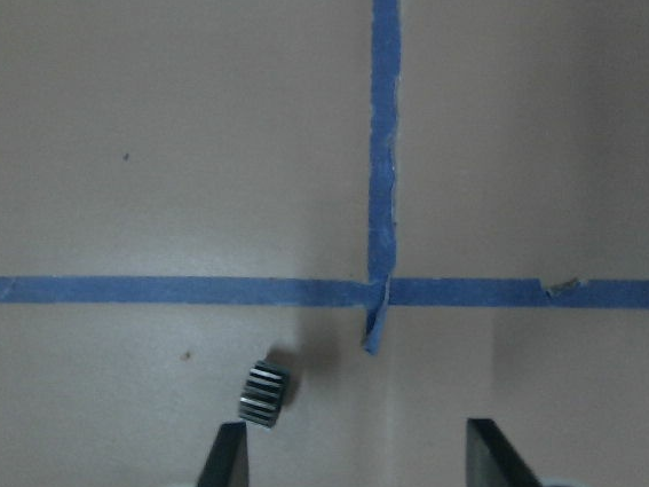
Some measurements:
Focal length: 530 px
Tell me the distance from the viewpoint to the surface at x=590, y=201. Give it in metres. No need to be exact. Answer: ~0.18m
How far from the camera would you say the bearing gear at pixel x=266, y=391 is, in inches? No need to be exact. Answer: ~7in
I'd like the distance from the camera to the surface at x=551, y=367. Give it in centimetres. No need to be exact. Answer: ~19cm
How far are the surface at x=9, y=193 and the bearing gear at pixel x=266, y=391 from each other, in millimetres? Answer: ~120mm
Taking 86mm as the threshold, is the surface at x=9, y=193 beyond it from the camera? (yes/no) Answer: yes
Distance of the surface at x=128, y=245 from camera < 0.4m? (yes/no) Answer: yes
